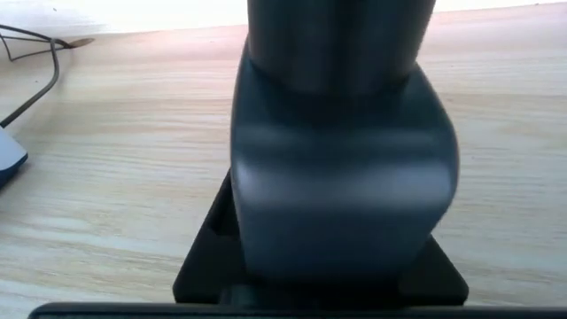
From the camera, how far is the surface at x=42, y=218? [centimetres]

It's 19.3 cm away.

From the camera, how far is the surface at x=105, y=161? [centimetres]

It's 23.6 cm away.

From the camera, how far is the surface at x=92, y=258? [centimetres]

It's 16.6 cm away.

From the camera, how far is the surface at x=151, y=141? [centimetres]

It's 25.3 cm away.

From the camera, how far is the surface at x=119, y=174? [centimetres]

It's 22.3 cm away.

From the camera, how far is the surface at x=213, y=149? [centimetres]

It's 23.9 cm away.

